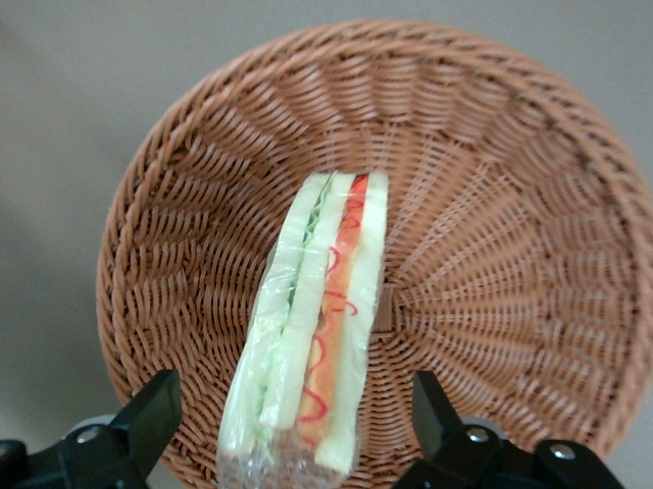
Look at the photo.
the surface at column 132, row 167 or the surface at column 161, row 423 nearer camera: the surface at column 161, row 423
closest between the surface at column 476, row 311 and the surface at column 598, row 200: the surface at column 598, row 200
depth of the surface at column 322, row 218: 19.8 centimetres
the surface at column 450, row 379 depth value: 24.9 centimetres
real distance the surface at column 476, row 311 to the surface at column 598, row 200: 8.9 centimetres
